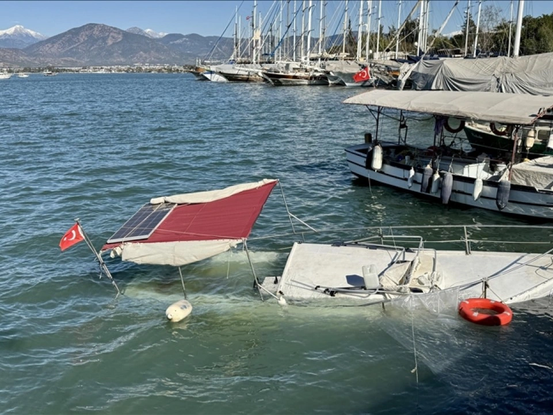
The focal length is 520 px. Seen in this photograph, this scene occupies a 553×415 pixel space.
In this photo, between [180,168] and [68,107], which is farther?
[68,107]

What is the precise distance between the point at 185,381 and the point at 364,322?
4682mm

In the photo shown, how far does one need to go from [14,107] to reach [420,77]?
59.8 meters

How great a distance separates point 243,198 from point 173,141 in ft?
92.8

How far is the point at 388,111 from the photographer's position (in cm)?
5940

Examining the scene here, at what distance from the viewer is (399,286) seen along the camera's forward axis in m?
13.3

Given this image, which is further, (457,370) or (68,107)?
(68,107)

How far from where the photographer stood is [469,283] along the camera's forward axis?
1392 cm

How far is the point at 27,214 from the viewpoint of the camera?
2350 cm

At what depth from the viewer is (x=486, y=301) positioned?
13.2 meters

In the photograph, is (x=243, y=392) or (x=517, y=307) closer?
(x=243, y=392)

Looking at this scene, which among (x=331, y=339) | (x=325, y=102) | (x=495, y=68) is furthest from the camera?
(x=325, y=102)

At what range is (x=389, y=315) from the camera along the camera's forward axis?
1333 centimetres

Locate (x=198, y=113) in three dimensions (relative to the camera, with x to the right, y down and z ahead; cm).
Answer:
(-955, -1144, 6384)

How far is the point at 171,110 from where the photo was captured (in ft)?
226

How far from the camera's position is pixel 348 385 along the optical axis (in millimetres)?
11319

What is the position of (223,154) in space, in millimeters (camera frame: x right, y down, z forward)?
(-3789, -3784, 37437)

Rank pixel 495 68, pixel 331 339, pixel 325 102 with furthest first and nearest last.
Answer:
pixel 325 102
pixel 495 68
pixel 331 339

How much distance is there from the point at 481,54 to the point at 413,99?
6093cm

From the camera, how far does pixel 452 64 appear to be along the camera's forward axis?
3402 cm

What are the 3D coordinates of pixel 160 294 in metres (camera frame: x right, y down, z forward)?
(-3.45, 2.59, 15.49)

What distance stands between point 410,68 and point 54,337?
3345 centimetres

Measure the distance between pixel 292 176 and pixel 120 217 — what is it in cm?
1090
